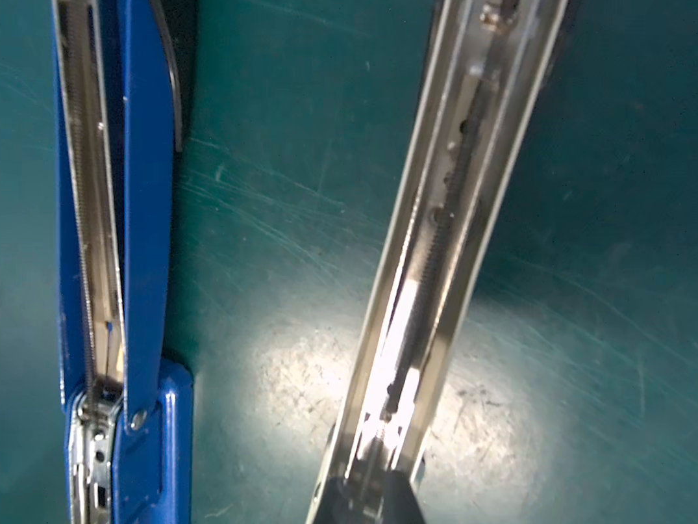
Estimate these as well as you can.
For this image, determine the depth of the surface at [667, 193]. About 4.1 inches.
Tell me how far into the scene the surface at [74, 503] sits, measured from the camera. About 5.9 inches.
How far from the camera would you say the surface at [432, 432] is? About 5.5 inches.
